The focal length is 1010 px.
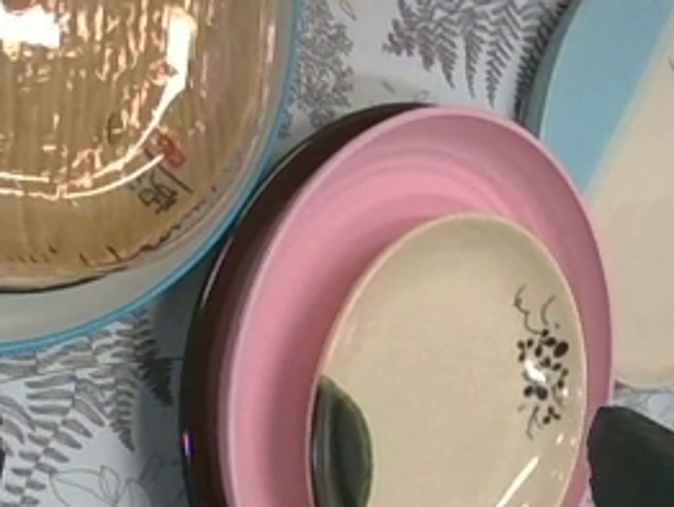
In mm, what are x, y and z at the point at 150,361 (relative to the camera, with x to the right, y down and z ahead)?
(-60, 35, 320)

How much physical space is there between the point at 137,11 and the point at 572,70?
0.795 ft

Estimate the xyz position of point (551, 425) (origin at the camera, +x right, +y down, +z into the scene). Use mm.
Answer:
(88, 71, 417)

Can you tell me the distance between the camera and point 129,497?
316 mm

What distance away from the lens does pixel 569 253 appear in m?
0.411

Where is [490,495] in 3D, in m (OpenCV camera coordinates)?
(0.061, 0.096, 0.400)

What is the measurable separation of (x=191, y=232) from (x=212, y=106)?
3.7 centimetres

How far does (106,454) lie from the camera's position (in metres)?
0.311

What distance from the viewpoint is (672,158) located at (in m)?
0.520

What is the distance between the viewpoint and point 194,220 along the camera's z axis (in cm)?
28.9

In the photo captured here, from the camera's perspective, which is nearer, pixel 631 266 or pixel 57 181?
pixel 57 181

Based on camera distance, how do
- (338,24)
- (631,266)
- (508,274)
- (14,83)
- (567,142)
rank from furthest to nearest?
(631,266), (567,142), (508,274), (338,24), (14,83)

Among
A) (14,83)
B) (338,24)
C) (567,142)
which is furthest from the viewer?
(567,142)

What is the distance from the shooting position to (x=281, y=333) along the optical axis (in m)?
0.312

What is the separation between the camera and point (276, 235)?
0.986 feet

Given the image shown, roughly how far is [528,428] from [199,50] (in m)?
0.214

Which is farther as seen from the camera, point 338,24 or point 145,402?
point 338,24

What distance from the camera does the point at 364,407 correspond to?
0.352m

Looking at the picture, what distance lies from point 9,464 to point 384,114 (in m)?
0.161

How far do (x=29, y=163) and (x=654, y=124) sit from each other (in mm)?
344

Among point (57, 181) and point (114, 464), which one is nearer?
point (57, 181)

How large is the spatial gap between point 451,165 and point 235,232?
9.7 cm

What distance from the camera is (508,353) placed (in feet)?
1.333
